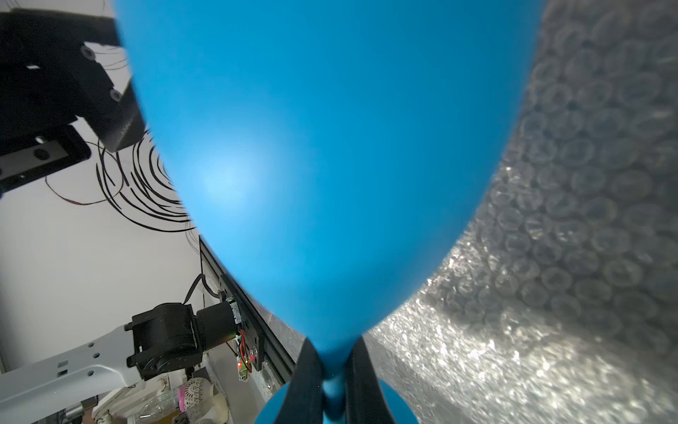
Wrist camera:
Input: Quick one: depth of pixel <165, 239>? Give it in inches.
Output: Maybe 24.3in.
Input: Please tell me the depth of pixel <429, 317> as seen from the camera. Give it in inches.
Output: 5.8in.
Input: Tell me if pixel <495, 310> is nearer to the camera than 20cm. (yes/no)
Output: yes
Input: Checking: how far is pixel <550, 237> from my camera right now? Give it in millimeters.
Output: Looks like 101mm.
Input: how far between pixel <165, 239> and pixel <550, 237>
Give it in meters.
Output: Around 0.740m, point to point.
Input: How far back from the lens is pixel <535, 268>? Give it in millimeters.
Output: Depth: 106mm.
